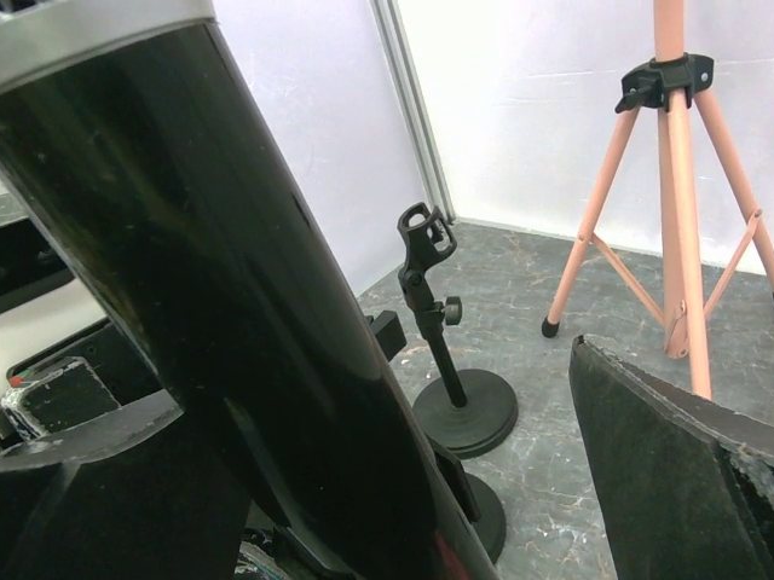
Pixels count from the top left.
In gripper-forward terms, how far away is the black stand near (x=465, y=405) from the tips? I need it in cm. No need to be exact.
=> 17 cm.
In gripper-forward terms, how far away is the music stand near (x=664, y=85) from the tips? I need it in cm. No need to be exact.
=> 25 cm.
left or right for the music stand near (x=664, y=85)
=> Right.
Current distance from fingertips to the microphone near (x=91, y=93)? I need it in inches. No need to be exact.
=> 4 in.
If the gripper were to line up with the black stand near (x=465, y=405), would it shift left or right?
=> Right.
